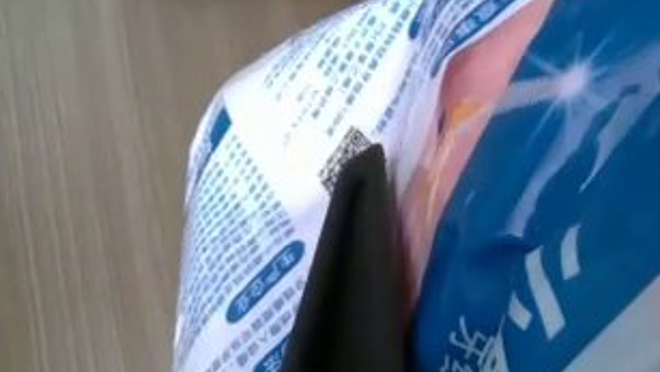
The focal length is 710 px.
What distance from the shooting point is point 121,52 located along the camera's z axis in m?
0.42

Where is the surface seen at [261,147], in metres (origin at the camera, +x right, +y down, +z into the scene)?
(-0.015, -0.008, 0.155)

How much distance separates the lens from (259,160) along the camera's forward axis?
0.15 m

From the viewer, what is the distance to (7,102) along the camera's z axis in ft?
1.24

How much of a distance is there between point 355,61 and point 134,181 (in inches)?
11.24

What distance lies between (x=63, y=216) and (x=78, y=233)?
0.47 inches

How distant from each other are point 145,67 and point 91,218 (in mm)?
102

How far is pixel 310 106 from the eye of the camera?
0.15m

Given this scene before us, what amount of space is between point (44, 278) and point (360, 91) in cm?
27.6

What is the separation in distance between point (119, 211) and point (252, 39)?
15.7cm

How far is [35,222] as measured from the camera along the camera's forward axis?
0.36 meters

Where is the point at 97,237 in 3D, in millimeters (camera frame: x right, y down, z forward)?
(-125, 28, 380)

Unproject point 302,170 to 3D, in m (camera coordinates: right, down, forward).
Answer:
(-0.006, -0.003, 0.142)

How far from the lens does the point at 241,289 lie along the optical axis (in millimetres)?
140

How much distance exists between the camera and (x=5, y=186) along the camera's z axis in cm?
36.3

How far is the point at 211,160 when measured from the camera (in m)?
0.17

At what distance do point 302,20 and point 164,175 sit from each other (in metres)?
0.17

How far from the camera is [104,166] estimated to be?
394mm
